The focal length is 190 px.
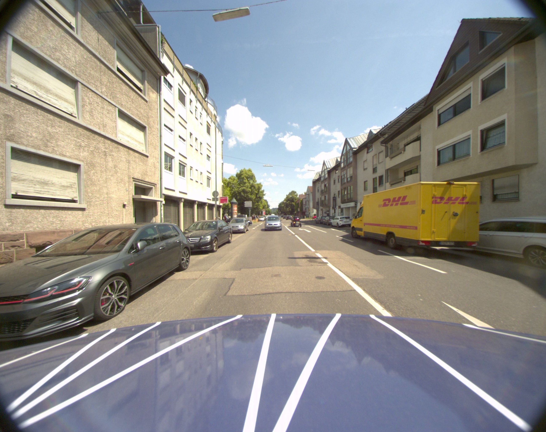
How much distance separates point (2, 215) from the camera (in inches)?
196

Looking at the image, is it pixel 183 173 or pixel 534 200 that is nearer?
pixel 534 200

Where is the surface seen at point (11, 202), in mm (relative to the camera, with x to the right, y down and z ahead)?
(-7258, -427, 5291)

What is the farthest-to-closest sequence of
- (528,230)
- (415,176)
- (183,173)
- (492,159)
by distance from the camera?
(415,176), (183,173), (492,159), (528,230)

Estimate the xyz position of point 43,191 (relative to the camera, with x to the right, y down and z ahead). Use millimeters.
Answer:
(-7121, -834, 5924)

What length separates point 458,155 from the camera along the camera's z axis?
12423mm

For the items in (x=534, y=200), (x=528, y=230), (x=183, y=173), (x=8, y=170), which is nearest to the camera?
(x=8, y=170)

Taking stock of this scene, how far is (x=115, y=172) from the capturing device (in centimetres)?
844

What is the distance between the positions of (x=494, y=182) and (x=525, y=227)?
6276 millimetres

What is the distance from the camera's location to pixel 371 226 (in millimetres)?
10264

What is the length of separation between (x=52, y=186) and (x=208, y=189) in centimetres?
1356

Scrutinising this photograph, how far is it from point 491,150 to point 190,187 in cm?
1906

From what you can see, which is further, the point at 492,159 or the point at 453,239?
the point at 492,159

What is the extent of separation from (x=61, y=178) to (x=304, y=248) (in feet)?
31.4

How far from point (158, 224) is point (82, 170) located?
15.8 ft

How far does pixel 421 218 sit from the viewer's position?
671 centimetres

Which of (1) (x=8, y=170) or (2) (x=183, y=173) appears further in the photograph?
(2) (x=183, y=173)

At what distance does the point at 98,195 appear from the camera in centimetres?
760

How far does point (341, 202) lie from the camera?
34679 mm

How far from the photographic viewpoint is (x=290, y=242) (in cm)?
1176

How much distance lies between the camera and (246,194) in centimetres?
4872

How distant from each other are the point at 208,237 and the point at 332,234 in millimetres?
10979

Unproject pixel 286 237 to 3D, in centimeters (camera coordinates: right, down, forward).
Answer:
(93, 142, 1409)
